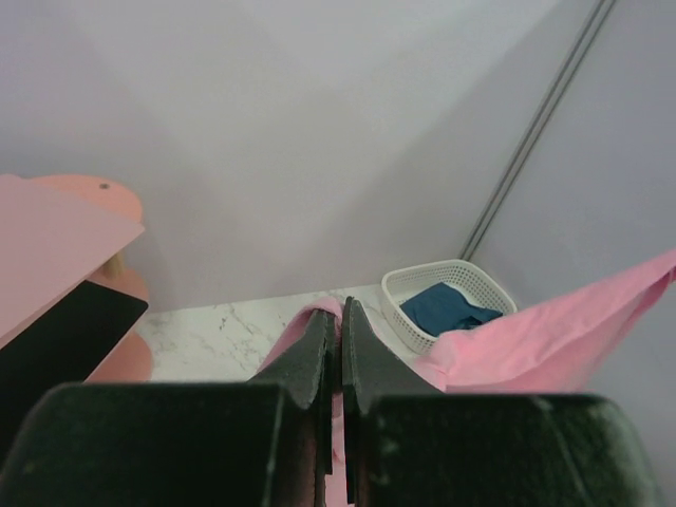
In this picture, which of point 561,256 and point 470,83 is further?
point 561,256

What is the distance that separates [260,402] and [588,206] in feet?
3.38

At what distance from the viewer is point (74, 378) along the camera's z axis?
53.2 cm

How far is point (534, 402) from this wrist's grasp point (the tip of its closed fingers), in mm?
118

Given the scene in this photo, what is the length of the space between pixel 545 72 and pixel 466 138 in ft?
0.71

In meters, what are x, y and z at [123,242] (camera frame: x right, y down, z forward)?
(-0.274, -0.016, 0.511)

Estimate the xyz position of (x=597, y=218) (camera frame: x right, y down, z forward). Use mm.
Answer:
(547, -81, 887)

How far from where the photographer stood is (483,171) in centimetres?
102.6

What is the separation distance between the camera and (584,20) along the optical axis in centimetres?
84.7

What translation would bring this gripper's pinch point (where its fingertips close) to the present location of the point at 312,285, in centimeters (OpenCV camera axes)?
(-7.9, 5.7, 89.4)

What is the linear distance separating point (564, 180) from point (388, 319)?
1.726ft

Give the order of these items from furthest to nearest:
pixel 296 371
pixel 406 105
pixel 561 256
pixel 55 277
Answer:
pixel 561 256 > pixel 406 105 > pixel 55 277 > pixel 296 371

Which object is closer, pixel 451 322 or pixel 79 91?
pixel 79 91

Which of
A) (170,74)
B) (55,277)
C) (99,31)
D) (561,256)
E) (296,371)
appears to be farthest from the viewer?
(561,256)

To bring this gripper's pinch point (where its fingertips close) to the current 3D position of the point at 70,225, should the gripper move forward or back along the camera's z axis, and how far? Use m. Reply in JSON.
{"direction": "forward", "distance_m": 0.360}

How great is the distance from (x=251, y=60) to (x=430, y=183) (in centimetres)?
50.2

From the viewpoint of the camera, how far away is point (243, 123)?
695mm

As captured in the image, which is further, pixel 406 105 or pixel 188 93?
pixel 406 105

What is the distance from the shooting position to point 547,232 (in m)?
0.99

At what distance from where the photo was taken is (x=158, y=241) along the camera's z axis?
2.546ft

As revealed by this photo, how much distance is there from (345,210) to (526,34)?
50.6 cm

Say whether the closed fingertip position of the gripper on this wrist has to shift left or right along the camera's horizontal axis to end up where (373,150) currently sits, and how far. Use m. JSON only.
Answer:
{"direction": "right", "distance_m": 0.061}

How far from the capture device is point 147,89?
0.60m

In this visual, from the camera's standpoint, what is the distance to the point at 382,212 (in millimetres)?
977

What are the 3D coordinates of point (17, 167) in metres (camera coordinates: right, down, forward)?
(-0.474, -0.128, 0.594)

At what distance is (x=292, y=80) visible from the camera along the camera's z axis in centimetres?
68.3

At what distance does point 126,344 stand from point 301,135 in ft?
1.68
